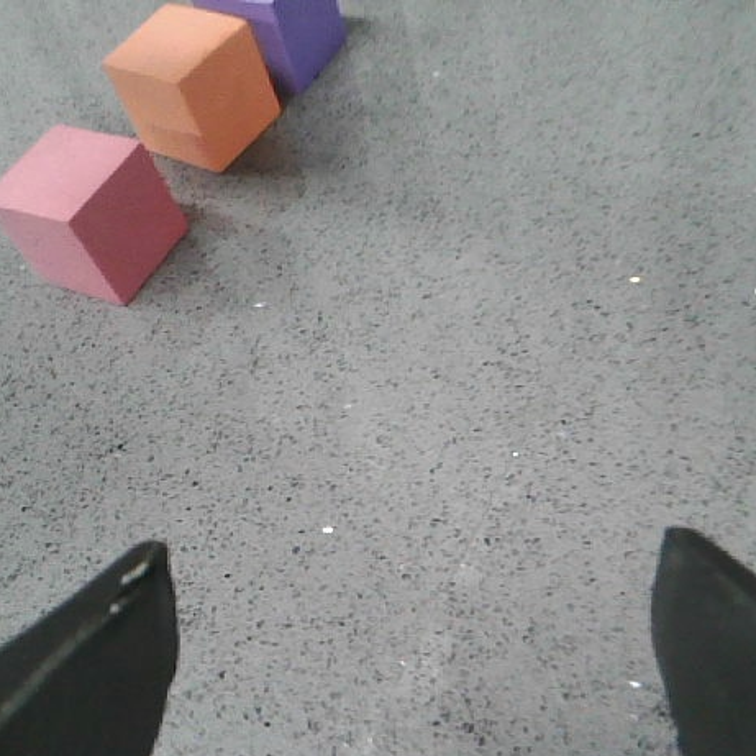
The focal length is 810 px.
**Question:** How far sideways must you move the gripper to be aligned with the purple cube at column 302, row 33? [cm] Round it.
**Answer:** Left by 7 cm

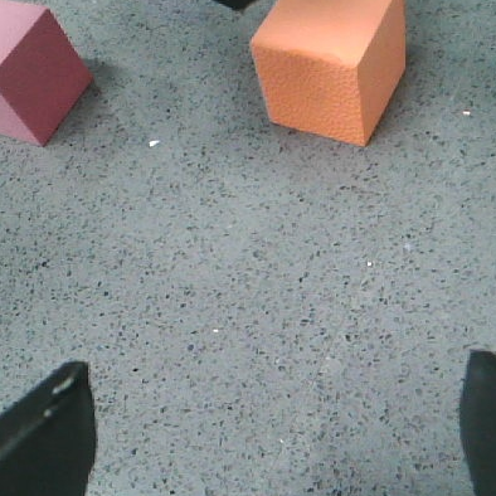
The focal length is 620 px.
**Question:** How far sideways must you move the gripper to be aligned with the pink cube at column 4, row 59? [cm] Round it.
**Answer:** Left by 15 cm

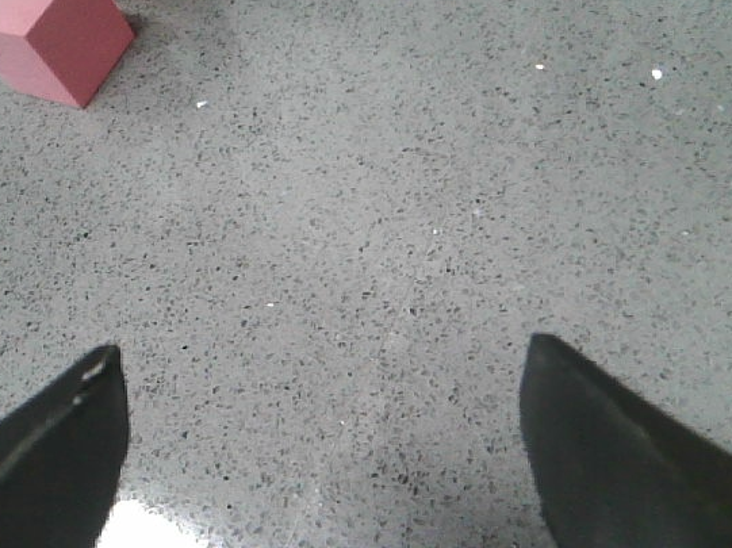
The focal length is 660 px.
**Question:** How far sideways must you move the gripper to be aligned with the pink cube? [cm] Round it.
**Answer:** Left by 15 cm

